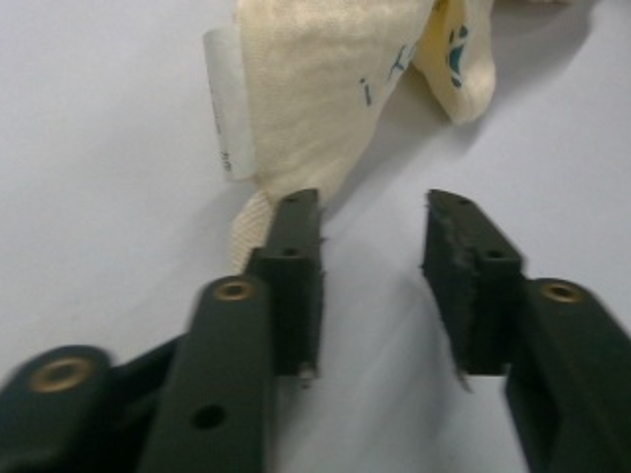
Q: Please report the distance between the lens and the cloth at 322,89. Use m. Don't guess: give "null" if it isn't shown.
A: Approx. 0.091 meters.
